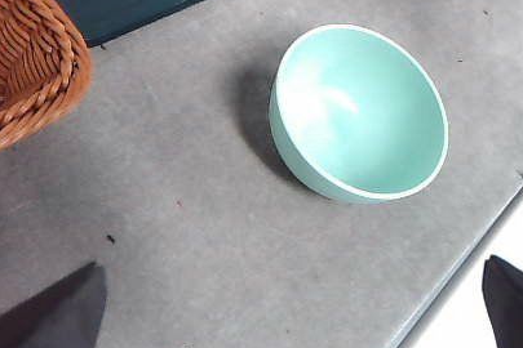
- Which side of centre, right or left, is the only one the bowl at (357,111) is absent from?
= left
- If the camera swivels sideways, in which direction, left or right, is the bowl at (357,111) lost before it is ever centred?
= left
